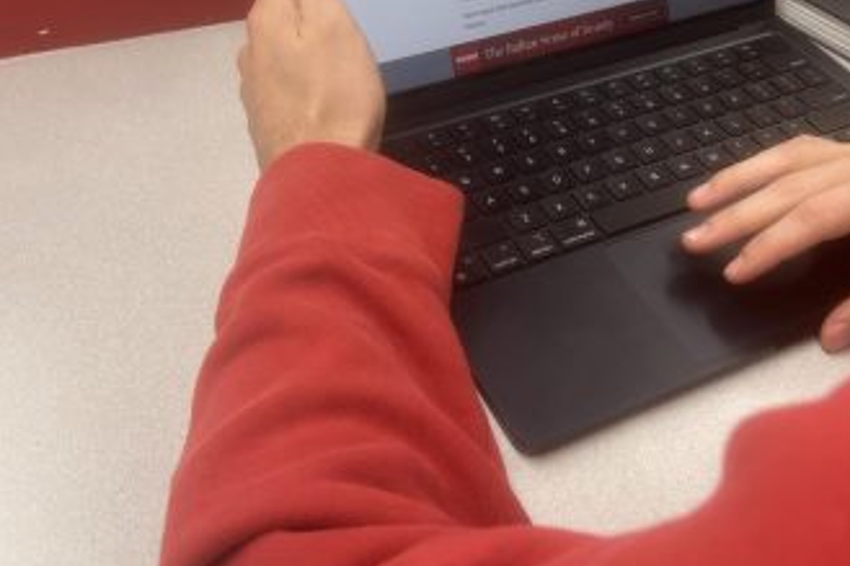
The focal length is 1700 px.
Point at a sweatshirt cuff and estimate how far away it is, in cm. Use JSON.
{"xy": [357, 202], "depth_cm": 72.6}
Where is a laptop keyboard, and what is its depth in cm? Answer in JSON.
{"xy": [623, 148], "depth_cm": 88.9}
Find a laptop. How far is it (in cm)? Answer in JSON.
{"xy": [569, 16], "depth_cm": 93.9}
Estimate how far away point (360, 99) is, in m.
0.783
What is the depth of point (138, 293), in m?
0.817
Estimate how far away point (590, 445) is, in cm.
75.3
